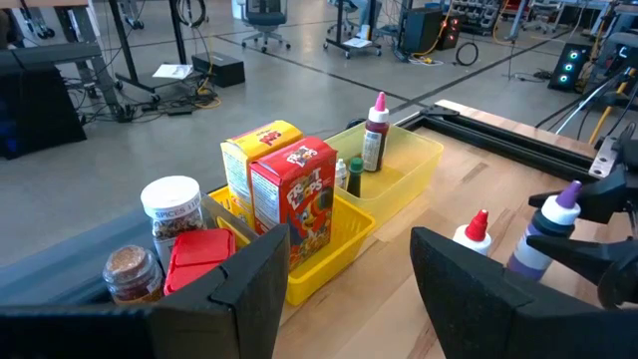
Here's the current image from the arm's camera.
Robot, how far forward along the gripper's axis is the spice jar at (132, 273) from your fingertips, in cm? 11.7 cm
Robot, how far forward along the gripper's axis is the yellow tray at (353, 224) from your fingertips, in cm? 20.8 cm
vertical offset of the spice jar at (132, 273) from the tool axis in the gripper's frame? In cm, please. 9.9 cm down
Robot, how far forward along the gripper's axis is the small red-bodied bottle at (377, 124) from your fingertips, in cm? 35.8 cm
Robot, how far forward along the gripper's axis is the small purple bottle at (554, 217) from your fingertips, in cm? 16.4 cm
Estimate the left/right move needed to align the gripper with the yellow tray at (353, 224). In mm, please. 22 mm to the right
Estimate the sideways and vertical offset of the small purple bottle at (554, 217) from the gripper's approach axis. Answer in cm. 19.9 cm to the right, 7.3 cm down
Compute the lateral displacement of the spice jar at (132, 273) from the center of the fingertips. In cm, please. 16.1 cm to the left
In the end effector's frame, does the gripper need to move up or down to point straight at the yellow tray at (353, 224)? down
